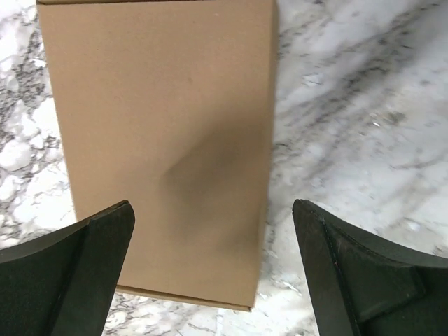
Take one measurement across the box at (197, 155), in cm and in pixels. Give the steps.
Real span ≈ 13.2 cm
Edges: (65, 155), (270, 155)
Span in the image = 270 − 65 = 205 px
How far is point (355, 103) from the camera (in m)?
0.170
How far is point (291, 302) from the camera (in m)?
0.227
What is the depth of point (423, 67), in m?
0.158
